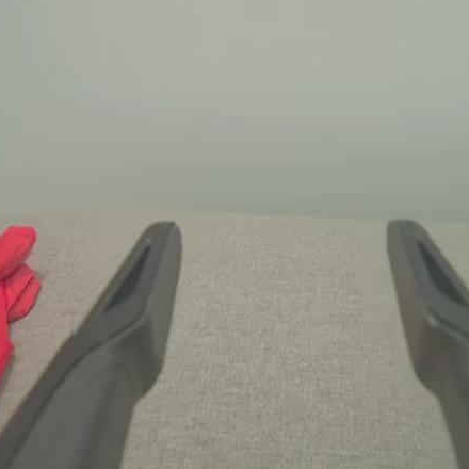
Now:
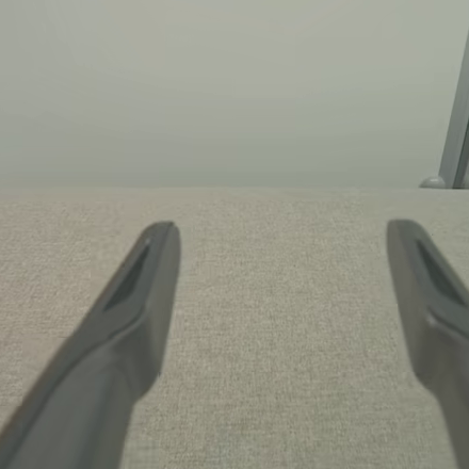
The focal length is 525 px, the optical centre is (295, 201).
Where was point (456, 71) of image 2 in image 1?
out of view
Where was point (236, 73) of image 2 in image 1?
[333, 101]
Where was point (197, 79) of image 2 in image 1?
[294, 107]
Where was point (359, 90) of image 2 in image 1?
[458, 120]
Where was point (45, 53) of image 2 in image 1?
[151, 80]
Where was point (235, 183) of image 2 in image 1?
[324, 211]
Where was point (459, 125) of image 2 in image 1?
out of view
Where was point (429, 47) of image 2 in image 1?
out of view
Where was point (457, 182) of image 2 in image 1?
out of view
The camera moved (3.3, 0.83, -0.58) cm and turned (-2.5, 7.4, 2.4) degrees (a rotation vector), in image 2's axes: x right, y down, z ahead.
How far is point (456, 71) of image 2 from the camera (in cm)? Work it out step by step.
Same point in image 1: out of view, so can't triangulate
Estimated depth ≈ 73.1 cm
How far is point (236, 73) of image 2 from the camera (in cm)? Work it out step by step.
Same point in image 1: (333, 101)
Lens distortion: small
With the camera's turn undone = (333, 101) rotated by (2.5, -7.4, -2.4) degrees = (260, 77)
Disparity in x = 260 - 236 = 24 px
Pixels from centre = 260 - 295 = -35 px
Depth = (focal length × move right - pixels from centre × move ahead) / disparity = (525 × 3.3 - (-35) × (-0.58)) / 24 = (1732.5 - 20.3) / 24 = 1712.2 / 24 = 71.3 cm
